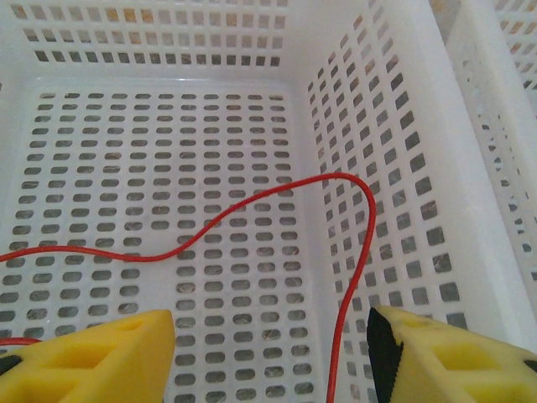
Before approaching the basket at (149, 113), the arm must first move eighty-two millimetres to the left and twenty-eight millimetres up.
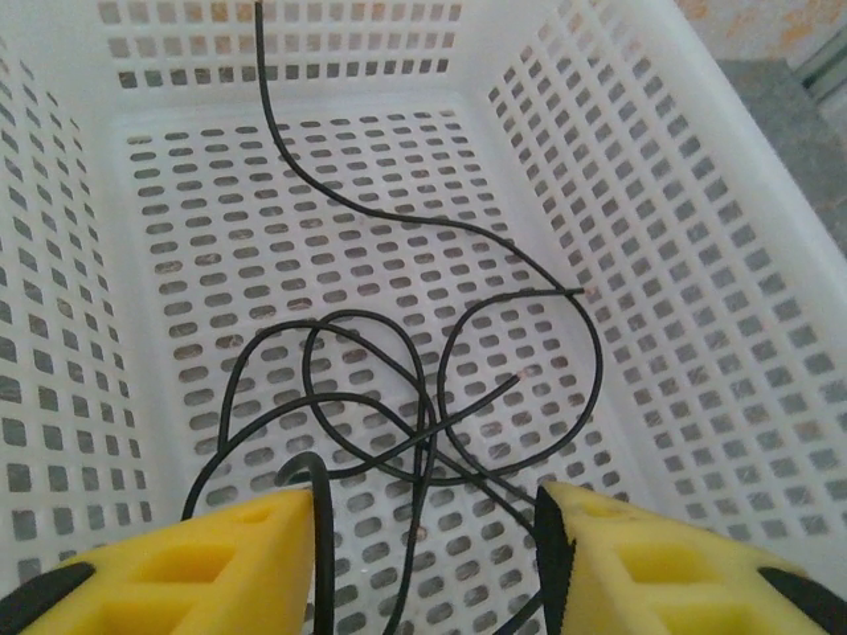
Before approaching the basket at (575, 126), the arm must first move seventy-one millimetres to the right and forty-seven millimetres up.
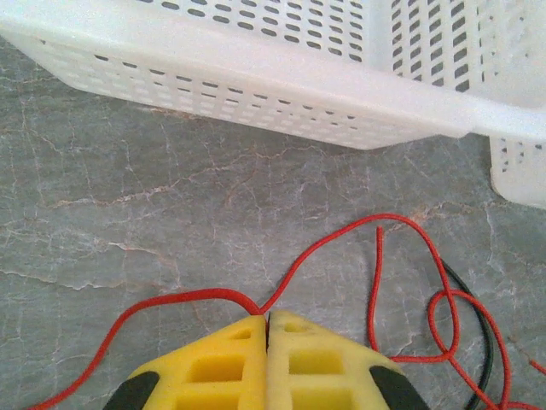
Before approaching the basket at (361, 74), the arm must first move twenty-seven millimetres to the right and sixty-three millimetres up.
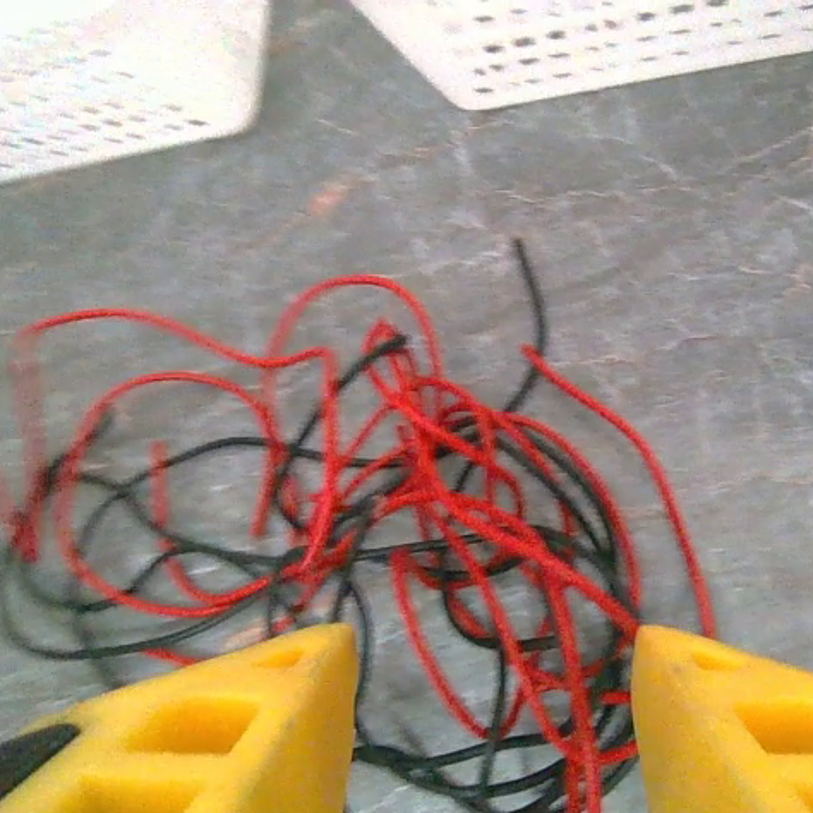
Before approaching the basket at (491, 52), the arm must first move two millimetres to the left and eighty-two millimetres up.
